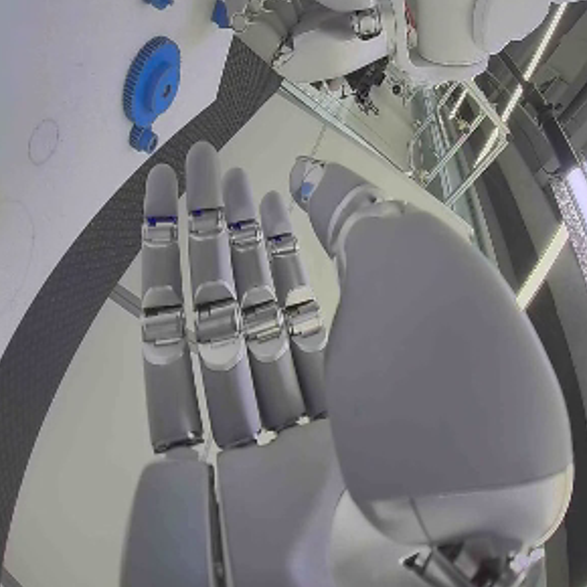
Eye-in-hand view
| distant one of the surface at (583, 144), the surface at (132, 98) | The surface at (583, 144). |
| estimated 3D distance, the surface at (132, 98) to the surface at (177, 45) | 0.06 m. |
| farther from camera (the surface at (177, 45) vs the surface at (583, 322)) | The surface at (583, 322). |
